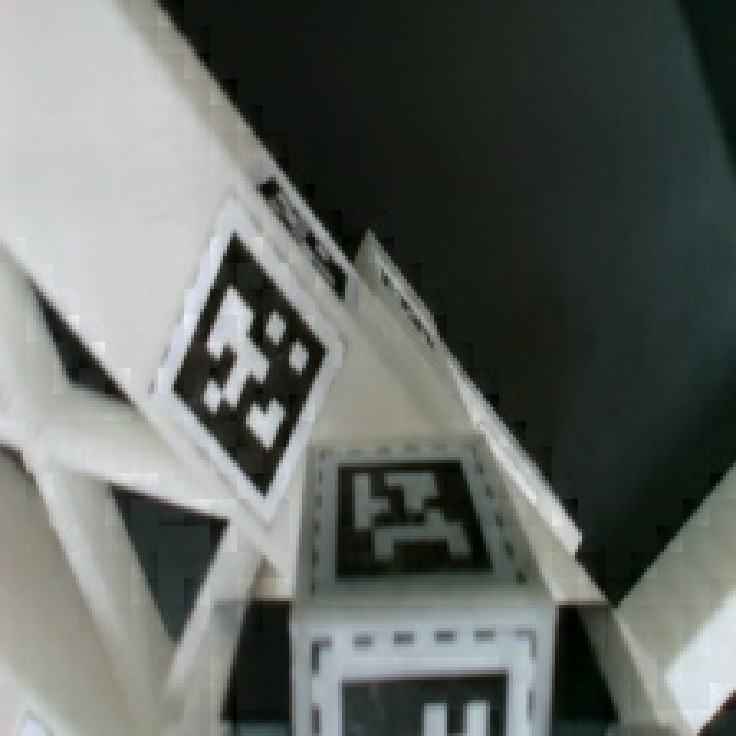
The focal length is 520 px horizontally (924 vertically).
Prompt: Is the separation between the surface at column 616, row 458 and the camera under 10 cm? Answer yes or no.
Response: no

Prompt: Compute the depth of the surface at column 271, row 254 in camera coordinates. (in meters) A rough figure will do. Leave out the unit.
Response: 0.10

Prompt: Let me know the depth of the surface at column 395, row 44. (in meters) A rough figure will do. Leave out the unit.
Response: 0.18

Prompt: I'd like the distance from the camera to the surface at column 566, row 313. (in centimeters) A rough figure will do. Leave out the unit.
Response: 20

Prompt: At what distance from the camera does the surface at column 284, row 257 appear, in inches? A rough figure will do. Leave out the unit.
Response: 4

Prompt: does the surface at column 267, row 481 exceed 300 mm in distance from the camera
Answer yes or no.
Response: no

